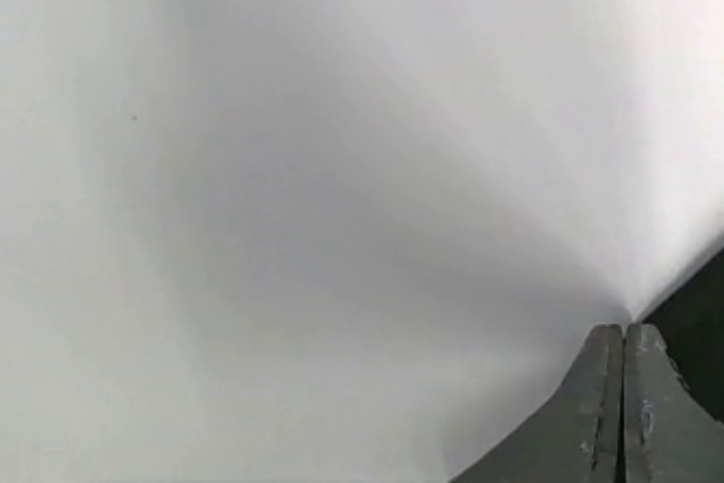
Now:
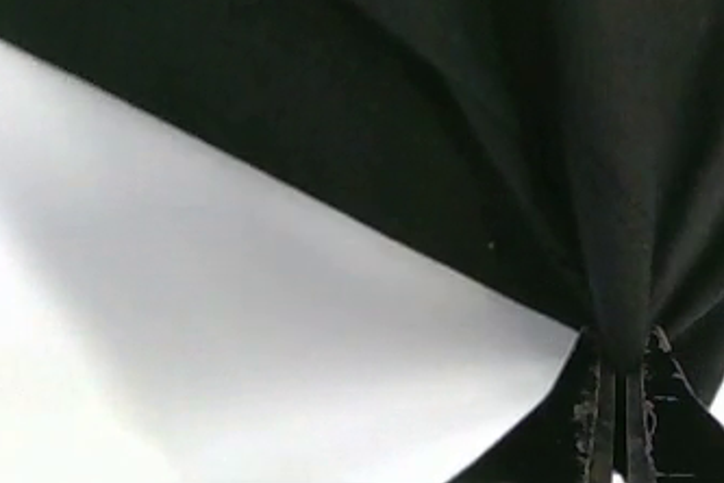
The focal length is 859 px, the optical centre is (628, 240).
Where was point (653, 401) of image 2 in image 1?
on the gripper
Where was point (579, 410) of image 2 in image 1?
on the gripper
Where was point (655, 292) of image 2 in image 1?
moved
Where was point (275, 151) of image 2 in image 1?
moved
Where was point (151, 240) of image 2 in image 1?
out of view
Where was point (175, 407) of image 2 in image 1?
out of view
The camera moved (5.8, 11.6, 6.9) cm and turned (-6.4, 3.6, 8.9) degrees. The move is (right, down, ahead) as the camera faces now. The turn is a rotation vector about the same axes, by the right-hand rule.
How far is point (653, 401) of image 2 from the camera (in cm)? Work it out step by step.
Match in image 1: it moves with the camera, so can't triangulate
Depth ≈ 10.7 cm
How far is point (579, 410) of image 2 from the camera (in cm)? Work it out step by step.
Match in image 1: it moves with the camera, so can't triangulate
Depth ≈ 10.3 cm
